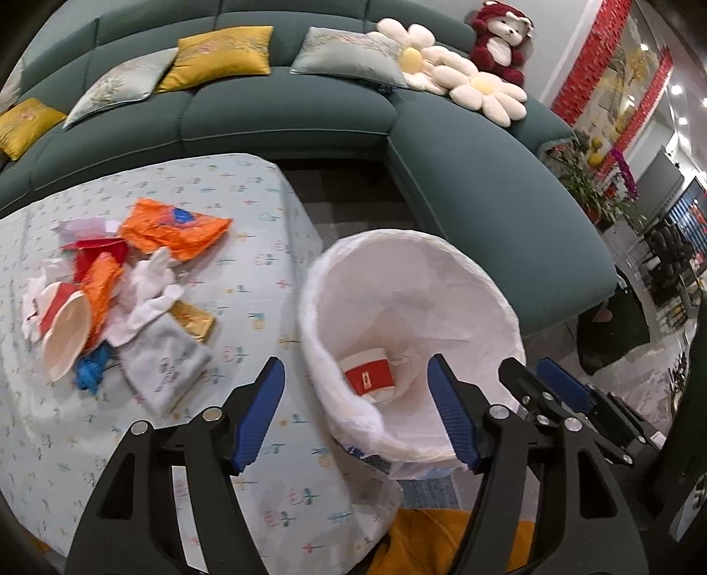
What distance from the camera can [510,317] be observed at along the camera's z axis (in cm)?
29.2

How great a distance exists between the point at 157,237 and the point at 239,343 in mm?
166

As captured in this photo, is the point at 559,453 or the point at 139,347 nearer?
the point at 559,453

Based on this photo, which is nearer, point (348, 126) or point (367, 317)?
point (367, 317)

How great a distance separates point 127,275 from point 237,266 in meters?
0.13

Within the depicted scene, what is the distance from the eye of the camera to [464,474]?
0.58 metres

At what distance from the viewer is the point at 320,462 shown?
190 millimetres

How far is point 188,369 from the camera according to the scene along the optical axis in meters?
0.19

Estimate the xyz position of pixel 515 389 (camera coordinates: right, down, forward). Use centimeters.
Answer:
(9.5, 6.0, 13.3)

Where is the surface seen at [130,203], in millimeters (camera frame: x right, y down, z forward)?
(-330, -123, 286)

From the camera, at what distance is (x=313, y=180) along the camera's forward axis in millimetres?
1070

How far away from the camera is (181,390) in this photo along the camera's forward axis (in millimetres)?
179

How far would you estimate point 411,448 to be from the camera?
185mm

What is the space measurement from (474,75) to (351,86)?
779mm

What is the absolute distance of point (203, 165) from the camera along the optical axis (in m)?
0.36

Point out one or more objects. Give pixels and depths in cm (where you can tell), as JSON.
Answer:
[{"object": "paper cup", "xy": [66, 329]}, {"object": "orange wrapper", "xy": [175, 228], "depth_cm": 25.6}, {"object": "white glove", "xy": [150, 287], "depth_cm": 20.0}, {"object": "worktop", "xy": [247, 212], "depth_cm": 31.8}, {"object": "gold packet", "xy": [192, 318], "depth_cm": 21.9}, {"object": "blue scrap", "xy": [90, 367]}]

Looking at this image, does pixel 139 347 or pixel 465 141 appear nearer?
pixel 139 347

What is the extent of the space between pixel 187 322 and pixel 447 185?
24.17 inches
